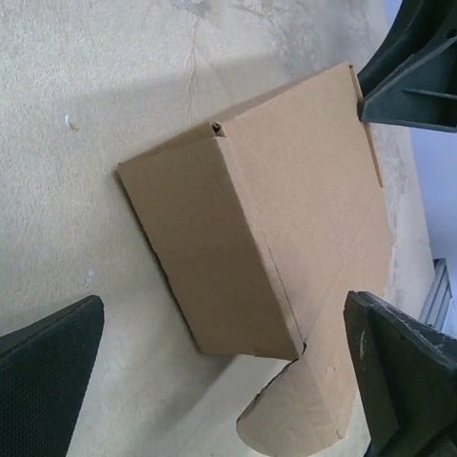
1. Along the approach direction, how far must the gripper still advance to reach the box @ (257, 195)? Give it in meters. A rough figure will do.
about 0.03 meters
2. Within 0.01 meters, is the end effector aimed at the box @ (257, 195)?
nope
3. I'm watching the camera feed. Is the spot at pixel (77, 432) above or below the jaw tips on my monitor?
below
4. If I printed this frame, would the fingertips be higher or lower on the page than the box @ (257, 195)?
lower
